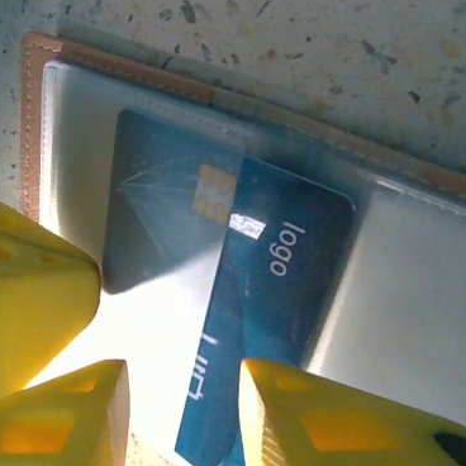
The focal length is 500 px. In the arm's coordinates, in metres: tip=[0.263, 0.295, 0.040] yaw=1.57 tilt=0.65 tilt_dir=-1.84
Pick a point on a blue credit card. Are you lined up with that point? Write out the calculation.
Blue credit card: pixel (289, 220)
Where the gripper would land if it went straight down: (240, 333)
Error right in the picture ≈ 0.010 m
Error up in the picture ≈ 0.028 m
Picture right, in the arm's axes = (cos(yaw), sin(yaw)) = (cos(1.57), sin(1.57)) = (0.001, 1.000)
Picture up, in the arm's axes = (-sin(yaw), cos(yaw)) = (-1.000, 0.001)
Move = error right * picture right + error up * picture up = 0.010 * (0.001, 1.000) + 0.028 * (-1.000, 0.001) = (-0.028, 0.010) m
New position = tip + move = (0.263, 0.295) + (-0.028, 0.010) = (0.235, 0.305) m
Length of the move = sqrt((-0.028)^2 + 0.010^2) = 0.030 m
Lined up (within 0.02 m)? 0.030 >= 0.02, so no
